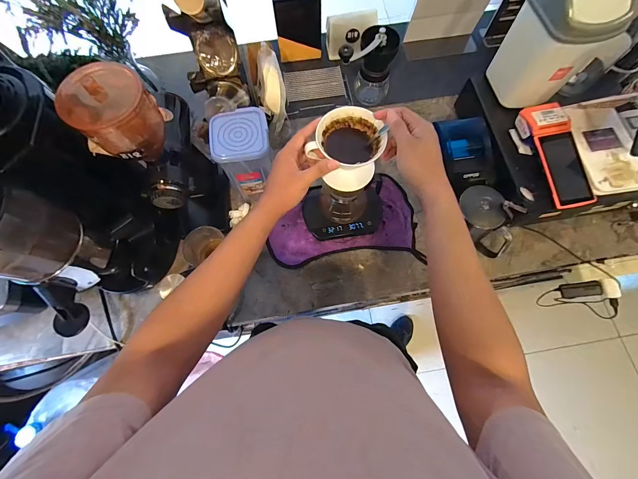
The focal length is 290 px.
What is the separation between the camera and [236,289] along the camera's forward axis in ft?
1.339

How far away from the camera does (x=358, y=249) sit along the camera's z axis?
25.62 inches

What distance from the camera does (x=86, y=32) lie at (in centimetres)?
59.7

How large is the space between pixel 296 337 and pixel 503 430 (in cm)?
23.7

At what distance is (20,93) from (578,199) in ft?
3.056

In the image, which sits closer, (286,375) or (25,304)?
(286,375)

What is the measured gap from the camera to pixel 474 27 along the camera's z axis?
2.642 feet

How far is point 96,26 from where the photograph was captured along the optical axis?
606mm

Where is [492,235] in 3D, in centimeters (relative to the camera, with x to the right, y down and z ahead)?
(39.2, -0.9, 64.7)

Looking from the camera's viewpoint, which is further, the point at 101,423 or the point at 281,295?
the point at 281,295

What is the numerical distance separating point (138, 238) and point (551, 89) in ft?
2.885

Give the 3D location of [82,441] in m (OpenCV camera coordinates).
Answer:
(-0.181, 0.155, 0.219)

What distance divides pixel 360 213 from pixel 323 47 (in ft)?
1.710

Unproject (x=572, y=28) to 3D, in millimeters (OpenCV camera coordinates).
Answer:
(423, -351, 477)

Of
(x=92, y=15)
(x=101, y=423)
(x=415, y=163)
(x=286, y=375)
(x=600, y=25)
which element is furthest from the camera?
(x=92, y=15)

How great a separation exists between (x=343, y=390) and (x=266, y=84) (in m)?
0.677

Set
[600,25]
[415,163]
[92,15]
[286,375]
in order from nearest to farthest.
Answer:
[286,375], [415,163], [600,25], [92,15]

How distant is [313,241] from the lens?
0.651m

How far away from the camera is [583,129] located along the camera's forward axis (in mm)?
589

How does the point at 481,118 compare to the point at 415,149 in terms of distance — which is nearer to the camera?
the point at 415,149

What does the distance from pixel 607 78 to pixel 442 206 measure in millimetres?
715

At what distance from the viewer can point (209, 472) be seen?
0.639 feet

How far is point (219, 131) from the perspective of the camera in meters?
0.525
